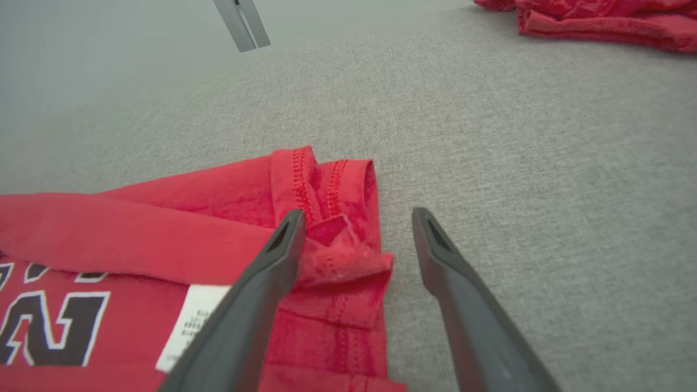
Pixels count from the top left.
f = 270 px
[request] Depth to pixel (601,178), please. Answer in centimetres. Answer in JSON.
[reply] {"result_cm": 11.7}
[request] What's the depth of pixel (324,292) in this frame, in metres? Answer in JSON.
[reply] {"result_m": 0.107}
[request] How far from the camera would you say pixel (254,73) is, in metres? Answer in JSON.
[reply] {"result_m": 0.264}
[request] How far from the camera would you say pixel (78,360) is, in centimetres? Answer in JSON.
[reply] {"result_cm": 11.7}
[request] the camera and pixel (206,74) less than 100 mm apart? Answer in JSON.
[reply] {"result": false}
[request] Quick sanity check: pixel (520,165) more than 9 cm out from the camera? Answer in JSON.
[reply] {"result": true}
